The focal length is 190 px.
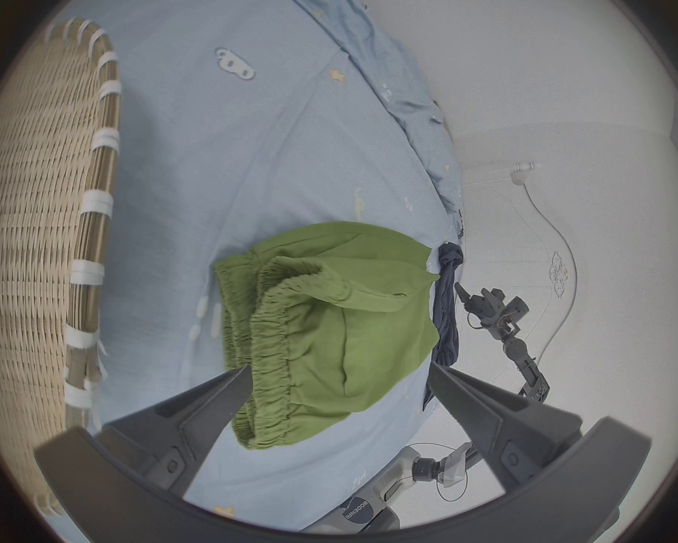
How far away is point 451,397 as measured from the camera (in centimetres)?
6.9

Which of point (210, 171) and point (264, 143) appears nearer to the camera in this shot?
point (210, 171)

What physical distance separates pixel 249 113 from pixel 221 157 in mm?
61

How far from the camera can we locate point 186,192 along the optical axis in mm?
114

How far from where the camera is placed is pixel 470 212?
3.337ft

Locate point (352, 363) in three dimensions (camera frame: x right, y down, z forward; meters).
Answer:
(0.014, 0.100, 0.198)

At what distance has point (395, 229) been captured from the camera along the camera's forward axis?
1.205ft

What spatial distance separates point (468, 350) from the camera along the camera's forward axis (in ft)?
2.686

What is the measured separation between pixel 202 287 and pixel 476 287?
1137 millimetres

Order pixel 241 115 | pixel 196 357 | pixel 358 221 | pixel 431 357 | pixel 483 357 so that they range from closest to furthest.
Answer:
1. pixel 196 357
2. pixel 241 115
3. pixel 358 221
4. pixel 431 357
5. pixel 483 357

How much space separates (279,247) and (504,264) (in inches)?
44.55

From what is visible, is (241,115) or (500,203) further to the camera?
(500,203)

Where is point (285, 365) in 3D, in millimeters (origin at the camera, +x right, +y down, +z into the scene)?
(-42, 73, 137)

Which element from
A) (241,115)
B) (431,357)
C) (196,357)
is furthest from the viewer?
(431,357)

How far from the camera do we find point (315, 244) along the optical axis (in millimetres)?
191

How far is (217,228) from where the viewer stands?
0.134 m

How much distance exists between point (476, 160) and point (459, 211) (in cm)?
53.9

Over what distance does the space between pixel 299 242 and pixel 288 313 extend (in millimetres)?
65

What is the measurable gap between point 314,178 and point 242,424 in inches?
10.06

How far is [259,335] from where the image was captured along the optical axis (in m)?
0.125

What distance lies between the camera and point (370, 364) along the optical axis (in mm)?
223

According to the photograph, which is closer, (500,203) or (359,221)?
(359,221)

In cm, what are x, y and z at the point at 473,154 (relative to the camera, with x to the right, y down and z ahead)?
(101.0, -88.6, 112.1)
